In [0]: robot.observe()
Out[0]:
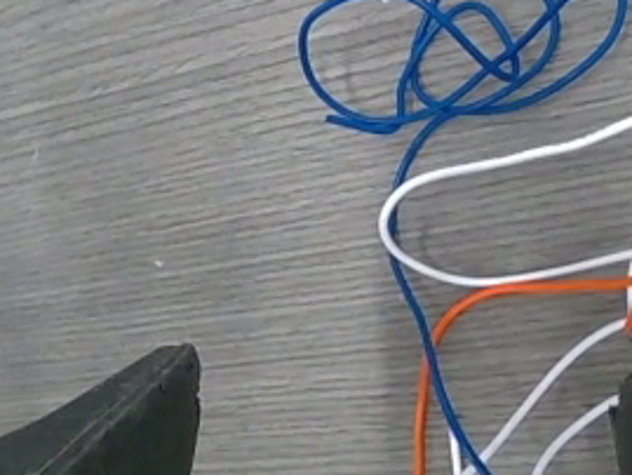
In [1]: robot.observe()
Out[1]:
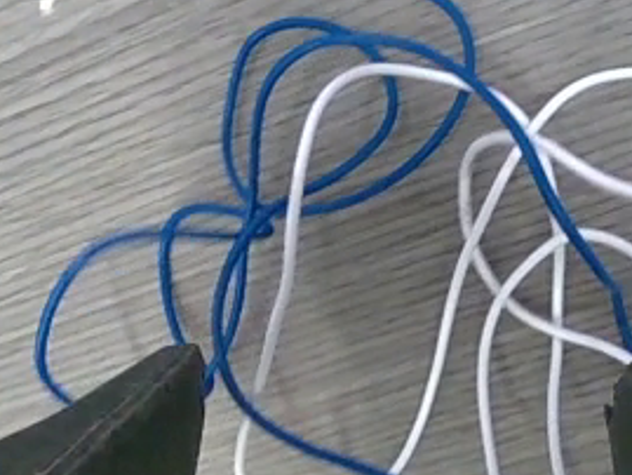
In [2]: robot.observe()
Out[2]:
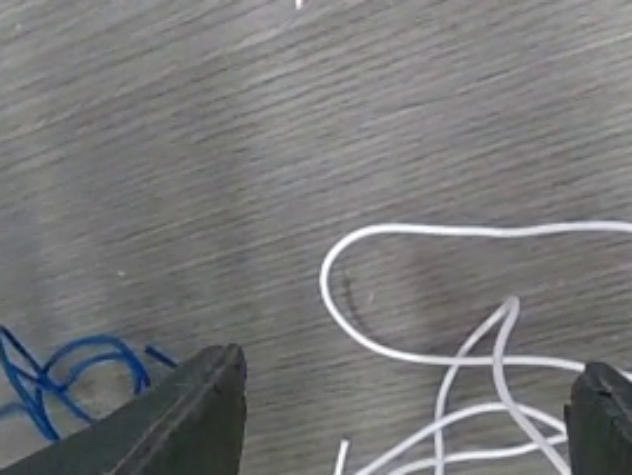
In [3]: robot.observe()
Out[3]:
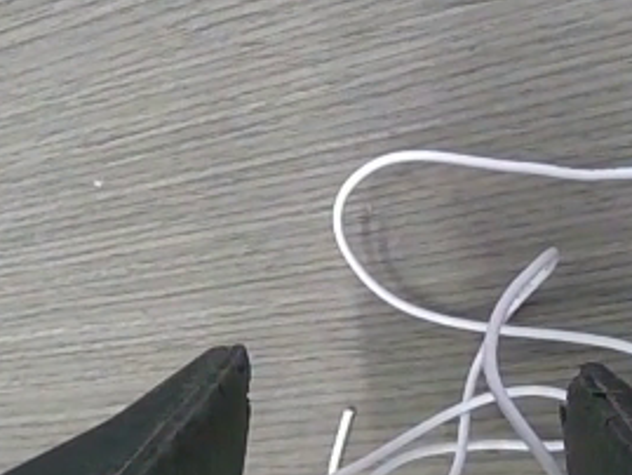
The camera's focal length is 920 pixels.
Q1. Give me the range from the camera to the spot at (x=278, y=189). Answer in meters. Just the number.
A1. 0.203

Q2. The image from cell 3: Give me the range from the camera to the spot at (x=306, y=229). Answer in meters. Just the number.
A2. 0.201

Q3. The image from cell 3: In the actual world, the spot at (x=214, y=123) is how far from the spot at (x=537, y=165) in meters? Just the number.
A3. 0.074

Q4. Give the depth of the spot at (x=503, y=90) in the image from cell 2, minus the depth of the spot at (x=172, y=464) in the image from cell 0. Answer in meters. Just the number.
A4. 0.084

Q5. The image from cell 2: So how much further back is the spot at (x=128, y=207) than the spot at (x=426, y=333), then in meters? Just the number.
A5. 0.039

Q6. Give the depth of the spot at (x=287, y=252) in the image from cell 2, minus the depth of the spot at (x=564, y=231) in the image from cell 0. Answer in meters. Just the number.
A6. 0.049

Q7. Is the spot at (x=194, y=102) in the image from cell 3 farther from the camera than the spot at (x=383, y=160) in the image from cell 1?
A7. yes

